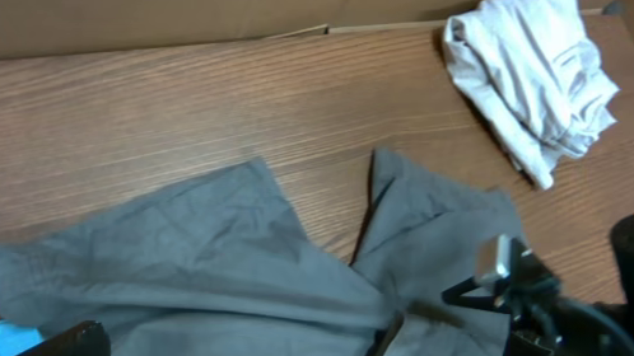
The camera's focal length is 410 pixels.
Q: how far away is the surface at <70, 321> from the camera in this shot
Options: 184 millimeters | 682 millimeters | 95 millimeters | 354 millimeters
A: 354 millimeters
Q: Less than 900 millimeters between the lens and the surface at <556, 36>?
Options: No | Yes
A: Yes
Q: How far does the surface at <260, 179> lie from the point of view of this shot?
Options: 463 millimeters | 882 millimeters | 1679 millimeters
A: 463 millimeters
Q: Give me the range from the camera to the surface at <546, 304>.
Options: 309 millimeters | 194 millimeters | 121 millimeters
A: 309 millimeters
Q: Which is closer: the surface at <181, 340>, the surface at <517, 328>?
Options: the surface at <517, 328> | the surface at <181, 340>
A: the surface at <517, 328>
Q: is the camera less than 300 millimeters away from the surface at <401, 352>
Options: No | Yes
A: No
